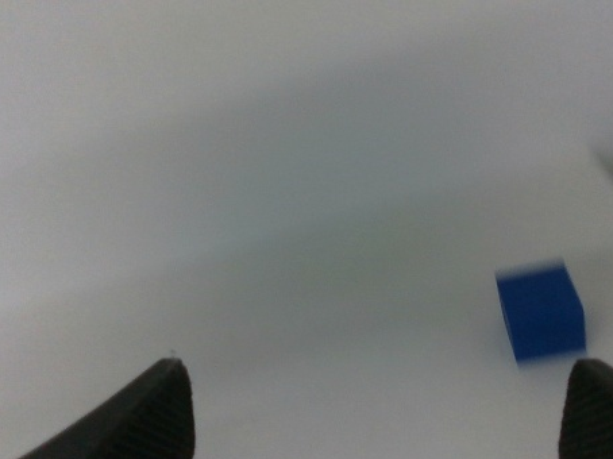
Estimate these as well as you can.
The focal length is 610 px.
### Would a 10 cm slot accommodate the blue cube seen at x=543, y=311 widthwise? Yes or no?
Yes.

